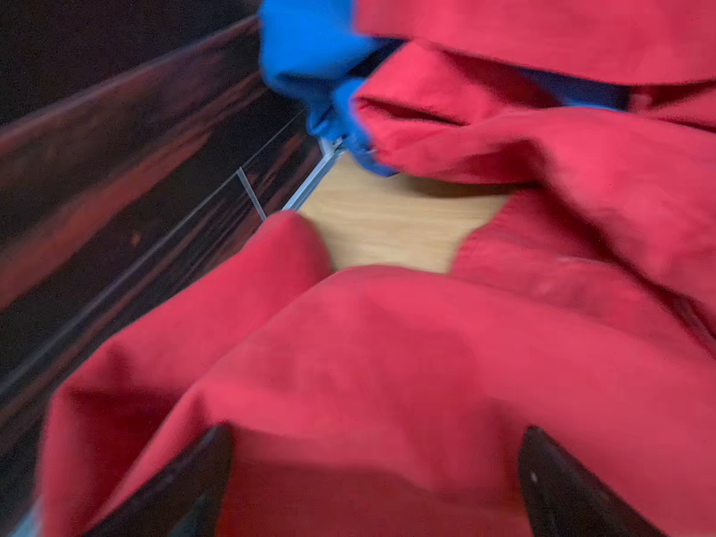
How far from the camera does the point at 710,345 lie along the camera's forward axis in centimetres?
13.4

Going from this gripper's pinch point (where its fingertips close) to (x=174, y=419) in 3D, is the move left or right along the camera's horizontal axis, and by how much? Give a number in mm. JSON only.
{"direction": "left", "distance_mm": 57}

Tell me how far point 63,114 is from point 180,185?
0.282ft

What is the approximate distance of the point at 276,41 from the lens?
265mm

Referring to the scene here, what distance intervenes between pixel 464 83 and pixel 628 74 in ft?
0.282

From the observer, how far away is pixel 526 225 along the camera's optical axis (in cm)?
23.0

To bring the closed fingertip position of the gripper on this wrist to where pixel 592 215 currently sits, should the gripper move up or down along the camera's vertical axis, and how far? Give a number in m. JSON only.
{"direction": "up", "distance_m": 0.077}

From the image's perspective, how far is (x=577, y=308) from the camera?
16.9 cm

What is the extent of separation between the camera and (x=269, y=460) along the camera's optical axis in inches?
3.82

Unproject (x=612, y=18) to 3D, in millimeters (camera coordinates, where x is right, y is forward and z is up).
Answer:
(129, 150, 119)

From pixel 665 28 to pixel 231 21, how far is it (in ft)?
1.128

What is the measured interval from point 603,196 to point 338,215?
8.32 inches

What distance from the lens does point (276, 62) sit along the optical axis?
0.884 ft

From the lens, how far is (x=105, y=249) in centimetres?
24.0

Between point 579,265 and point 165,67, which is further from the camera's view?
point 165,67

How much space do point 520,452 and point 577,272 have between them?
132 mm

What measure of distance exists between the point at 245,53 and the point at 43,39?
0.167 m

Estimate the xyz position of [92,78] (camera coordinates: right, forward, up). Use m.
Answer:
(-0.193, 0.222, 0.130)

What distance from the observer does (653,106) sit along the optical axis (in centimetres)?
17.5

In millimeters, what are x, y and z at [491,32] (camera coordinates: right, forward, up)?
(75, 168, 124)

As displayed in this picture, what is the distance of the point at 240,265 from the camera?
0.616 feet

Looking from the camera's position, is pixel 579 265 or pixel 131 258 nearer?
pixel 579 265

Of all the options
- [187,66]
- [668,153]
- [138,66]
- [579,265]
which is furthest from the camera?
[187,66]

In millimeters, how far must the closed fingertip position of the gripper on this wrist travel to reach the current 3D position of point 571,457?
58

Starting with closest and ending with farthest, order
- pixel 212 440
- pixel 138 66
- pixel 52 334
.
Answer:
1. pixel 212 440
2. pixel 52 334
3. pixel 138 66

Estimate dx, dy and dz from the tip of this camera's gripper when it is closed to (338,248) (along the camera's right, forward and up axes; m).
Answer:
(-0.017, 0.176, 0.068)

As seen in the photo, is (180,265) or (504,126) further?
(180,265)
